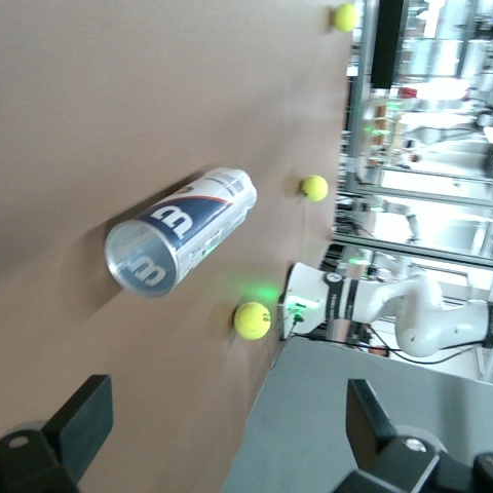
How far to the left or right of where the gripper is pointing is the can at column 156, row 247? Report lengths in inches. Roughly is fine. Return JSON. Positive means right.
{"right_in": -3}
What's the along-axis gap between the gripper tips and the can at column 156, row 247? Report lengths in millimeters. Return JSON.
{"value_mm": 200}
